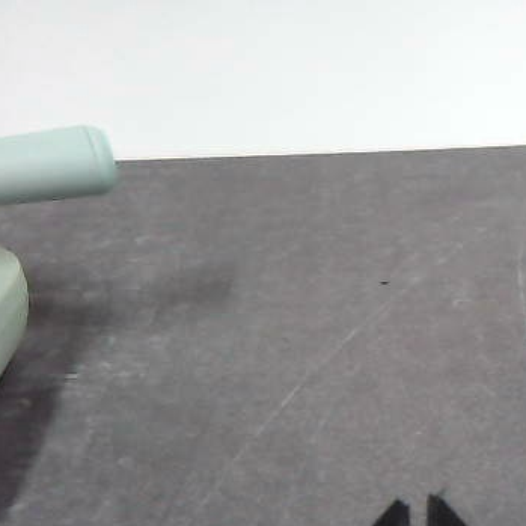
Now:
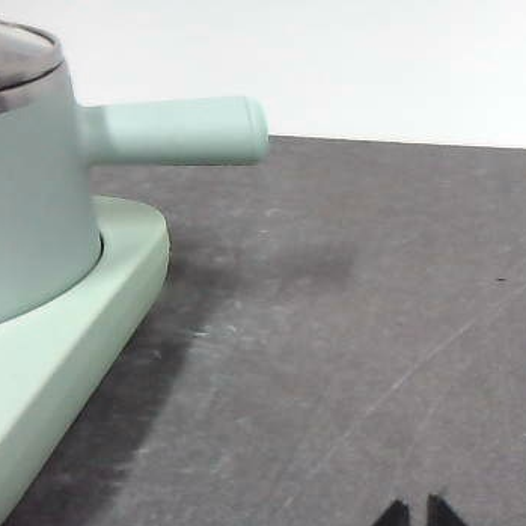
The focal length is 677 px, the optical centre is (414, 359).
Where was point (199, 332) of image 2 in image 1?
[71, 373]
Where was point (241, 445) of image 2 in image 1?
[124, 486]
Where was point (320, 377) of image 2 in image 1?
[205, 404]
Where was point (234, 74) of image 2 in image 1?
[90, 101]
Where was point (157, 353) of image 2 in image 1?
[26, 402]
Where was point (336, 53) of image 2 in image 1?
[195, 71]
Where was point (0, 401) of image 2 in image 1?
out of view
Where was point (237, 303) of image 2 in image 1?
[110, 338]
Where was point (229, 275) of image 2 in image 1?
[100, 309]
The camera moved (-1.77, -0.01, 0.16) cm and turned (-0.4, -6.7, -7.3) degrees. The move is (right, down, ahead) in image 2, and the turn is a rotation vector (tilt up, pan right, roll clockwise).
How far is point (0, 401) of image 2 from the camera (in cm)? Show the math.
In image 1: out of view, so can't triangulate
Depth by eye: about 23.9 cm
